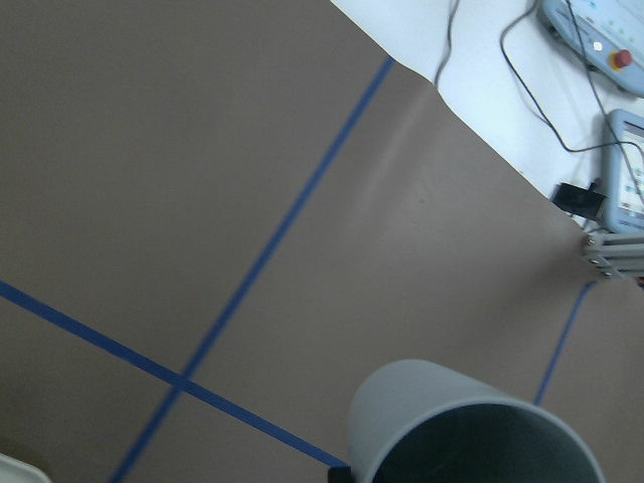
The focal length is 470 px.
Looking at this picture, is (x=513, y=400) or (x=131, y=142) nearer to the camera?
(x=513, y=400)

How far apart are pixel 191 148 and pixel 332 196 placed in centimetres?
15.7

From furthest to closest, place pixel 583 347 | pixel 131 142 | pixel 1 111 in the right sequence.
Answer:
pixel 583 347
pixel 131 142
pixel 1 111

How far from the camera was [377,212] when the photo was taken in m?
0.532

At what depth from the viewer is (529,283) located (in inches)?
23.99

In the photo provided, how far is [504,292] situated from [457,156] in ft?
0.598

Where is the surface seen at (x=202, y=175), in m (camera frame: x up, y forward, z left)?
(0.067, 0.460, 0.118)

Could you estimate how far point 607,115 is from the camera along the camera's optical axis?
77.3cm

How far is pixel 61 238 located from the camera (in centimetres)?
39.2

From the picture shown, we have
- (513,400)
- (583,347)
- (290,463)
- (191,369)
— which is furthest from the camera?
(583,347)

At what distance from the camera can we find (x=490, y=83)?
67.3 centimetres

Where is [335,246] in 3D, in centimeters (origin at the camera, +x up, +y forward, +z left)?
(-0.2, 51.7, -1.4)

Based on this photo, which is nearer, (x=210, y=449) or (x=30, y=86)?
(x=30, y=86)

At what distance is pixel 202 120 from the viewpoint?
45.6 cm

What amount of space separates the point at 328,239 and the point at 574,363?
39.6 cm

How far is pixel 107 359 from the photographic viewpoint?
0.416m

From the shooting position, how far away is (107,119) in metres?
0.405

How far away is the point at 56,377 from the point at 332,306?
269mm

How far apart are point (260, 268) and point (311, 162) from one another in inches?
5.20

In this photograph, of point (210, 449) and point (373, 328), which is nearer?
point (210, 449)

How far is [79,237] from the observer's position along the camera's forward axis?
15.74 inches

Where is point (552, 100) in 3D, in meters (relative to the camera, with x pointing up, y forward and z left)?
(0.228, 0.738, -0.364)
